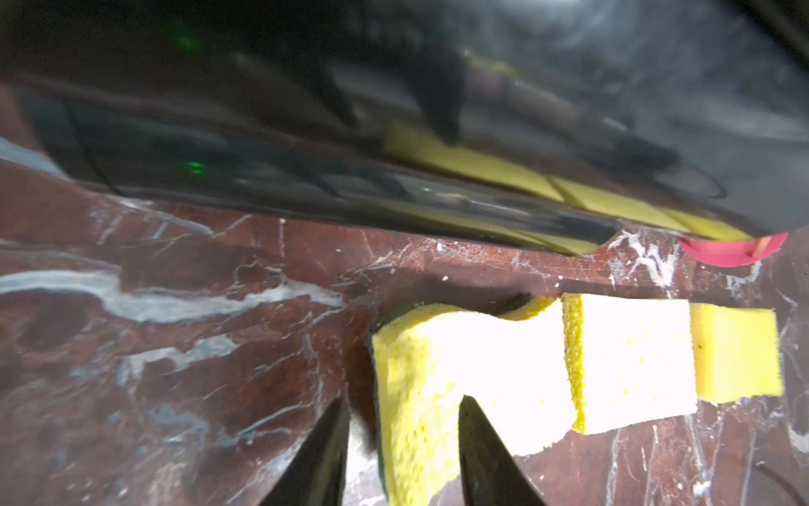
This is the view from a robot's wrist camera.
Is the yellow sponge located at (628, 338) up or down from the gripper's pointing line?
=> Down
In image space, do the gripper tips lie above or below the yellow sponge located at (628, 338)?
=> Below
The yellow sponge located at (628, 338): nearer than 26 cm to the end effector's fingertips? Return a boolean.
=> True
